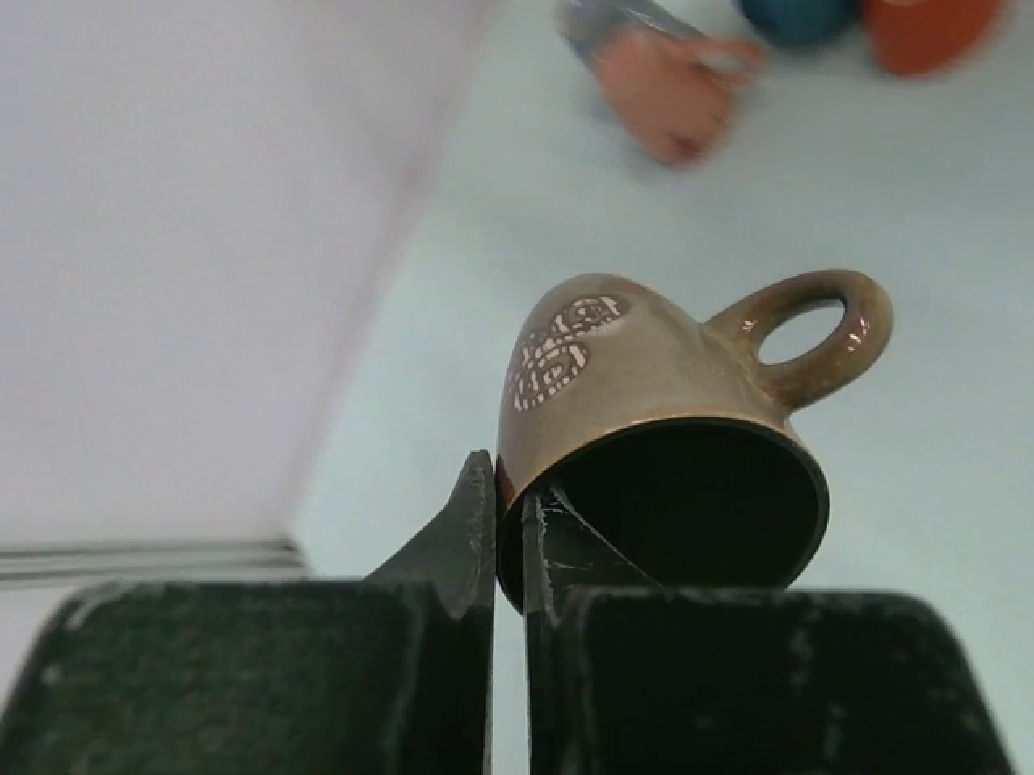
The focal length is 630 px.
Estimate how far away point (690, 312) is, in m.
0.42
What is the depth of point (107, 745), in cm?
3.0
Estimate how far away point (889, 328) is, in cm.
11.5
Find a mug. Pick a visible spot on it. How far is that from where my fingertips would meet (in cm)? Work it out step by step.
Where the fingertips would meet: pixel (514, 467), depth ≈ 14.9 cm
Mug: pixel (666, 87), depth ≈ 39.0 cm
Forward = object depth − fingertip depth = 39.0 − 14.9 = 24.1 cm
Right of the fingertips ≈ 9.1 cm
Down from the fingertips ≈ -20.7 cm
Straight-line distance = √(forward² + right² + down²) = √(24.1² + 9.1² + (-20.7)²) = 33.0 cm
